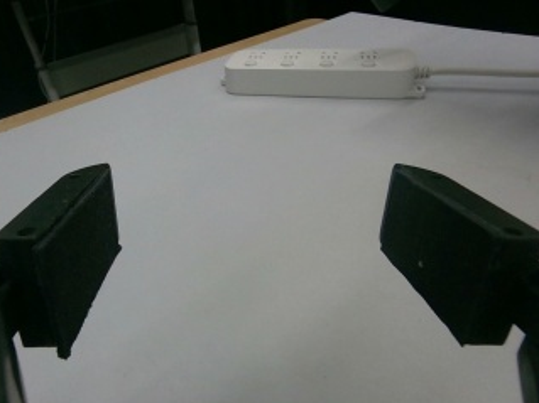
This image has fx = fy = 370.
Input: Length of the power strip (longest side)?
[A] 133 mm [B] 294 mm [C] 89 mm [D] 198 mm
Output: D
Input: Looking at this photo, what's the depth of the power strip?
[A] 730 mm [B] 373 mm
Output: B
